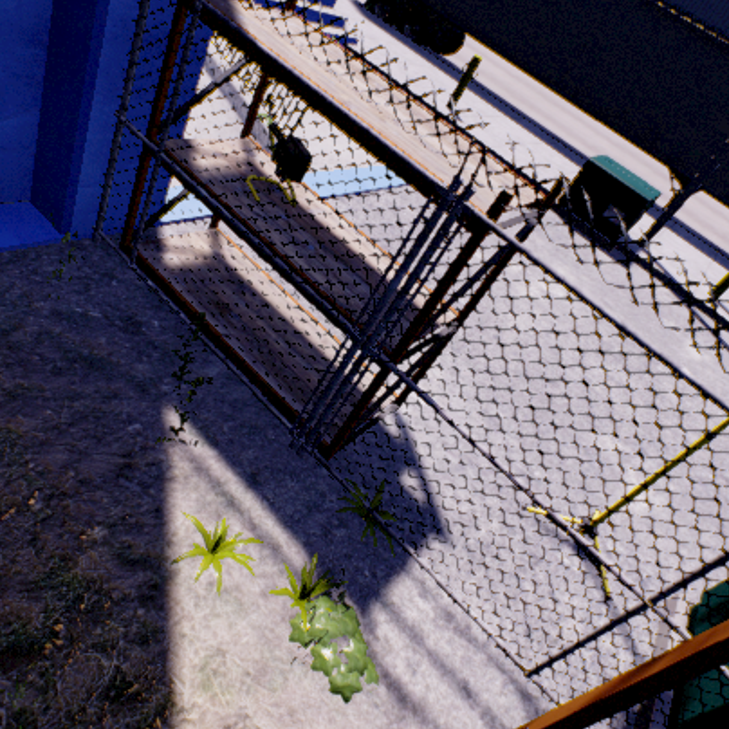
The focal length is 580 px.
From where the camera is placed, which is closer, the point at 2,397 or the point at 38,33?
the point at 2,397

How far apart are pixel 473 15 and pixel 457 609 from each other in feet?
56.4

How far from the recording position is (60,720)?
97.4 inches

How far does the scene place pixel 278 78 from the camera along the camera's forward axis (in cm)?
343

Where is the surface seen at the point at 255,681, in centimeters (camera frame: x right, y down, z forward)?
(-57, 162, 296)

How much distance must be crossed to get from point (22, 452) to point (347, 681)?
2197 mm

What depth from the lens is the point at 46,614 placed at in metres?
2.72

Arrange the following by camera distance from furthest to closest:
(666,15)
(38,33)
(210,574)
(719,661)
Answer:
(666,15) → (38,33) → (210,574) → (719,661)

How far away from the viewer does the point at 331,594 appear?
350cm

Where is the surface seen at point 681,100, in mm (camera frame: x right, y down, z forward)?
(7746, -6509, 14483)

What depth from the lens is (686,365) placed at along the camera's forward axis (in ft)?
29.1

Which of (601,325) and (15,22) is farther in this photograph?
(601,325)

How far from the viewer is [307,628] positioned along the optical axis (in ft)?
10.00

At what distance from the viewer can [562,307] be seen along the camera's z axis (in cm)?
830

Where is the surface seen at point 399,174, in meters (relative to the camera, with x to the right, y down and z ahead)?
(0.18, -1.00, 3.02)

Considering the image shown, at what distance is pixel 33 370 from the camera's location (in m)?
3.61

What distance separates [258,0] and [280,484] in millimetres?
11092

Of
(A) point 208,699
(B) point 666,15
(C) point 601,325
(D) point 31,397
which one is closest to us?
(A) point 208,699

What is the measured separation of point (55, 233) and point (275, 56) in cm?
248

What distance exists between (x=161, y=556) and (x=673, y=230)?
15.1 m

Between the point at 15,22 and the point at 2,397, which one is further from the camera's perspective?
the point at 15,22

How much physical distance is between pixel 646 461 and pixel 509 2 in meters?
14.5

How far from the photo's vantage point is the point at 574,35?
50.0ft
